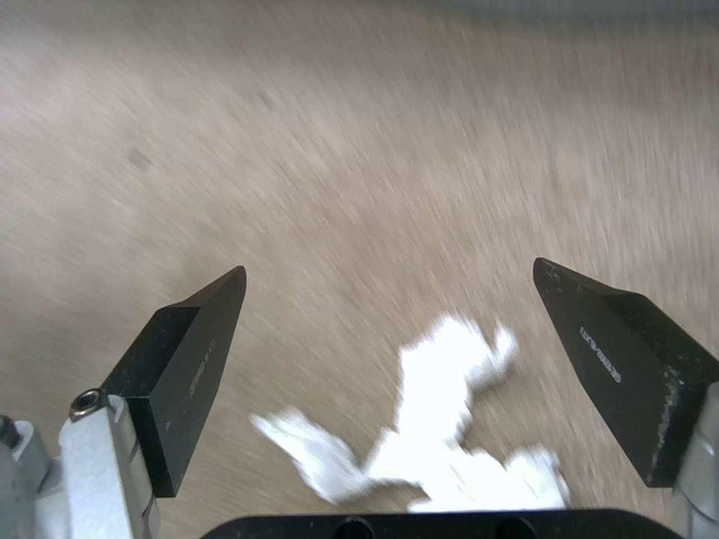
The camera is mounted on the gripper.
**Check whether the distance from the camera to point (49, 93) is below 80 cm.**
Yes

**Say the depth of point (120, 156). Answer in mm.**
302 mm

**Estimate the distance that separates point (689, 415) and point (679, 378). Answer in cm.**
0.7 cm

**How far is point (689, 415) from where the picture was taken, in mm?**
75 mm

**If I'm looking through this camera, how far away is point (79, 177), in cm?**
30.9 cm

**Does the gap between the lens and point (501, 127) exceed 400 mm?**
No

